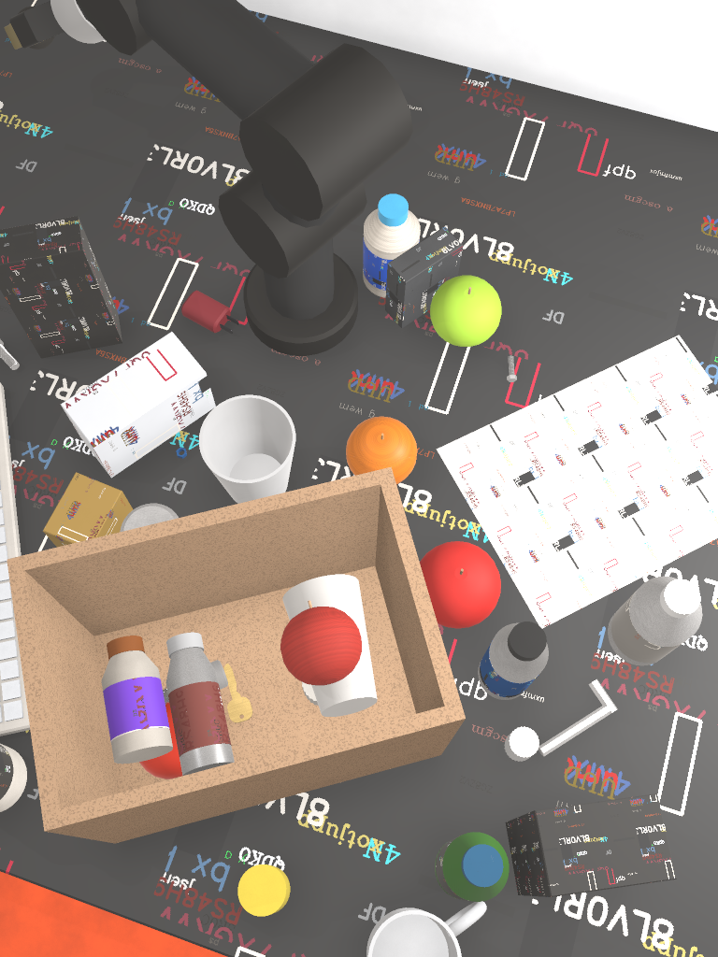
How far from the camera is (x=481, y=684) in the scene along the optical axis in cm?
94.2

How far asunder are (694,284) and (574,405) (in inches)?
8.09

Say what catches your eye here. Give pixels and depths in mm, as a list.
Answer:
- bottle (387, 239): 1017 mm
- box (590, 847): 745 mm

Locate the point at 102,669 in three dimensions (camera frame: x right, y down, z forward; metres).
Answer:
(-0.240, 0.179, 0.948)

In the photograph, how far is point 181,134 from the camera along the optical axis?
118.5 cm

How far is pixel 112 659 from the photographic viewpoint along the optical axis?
840mm

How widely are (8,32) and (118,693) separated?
0.72 m

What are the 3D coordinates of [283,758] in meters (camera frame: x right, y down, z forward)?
(-0.053, 0.196, 0.709)

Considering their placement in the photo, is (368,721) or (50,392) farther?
(50,392)

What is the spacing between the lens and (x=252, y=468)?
1.02 m

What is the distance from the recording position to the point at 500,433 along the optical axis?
1.04 m

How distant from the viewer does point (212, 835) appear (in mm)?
897

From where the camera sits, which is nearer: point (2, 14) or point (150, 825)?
point (150, 825)

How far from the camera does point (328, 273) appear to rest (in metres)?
1.01

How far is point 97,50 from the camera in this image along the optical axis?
1.23 m

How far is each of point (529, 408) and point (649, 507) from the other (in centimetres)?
15.8

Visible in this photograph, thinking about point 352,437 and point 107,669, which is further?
point 352,437

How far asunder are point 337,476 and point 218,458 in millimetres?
124
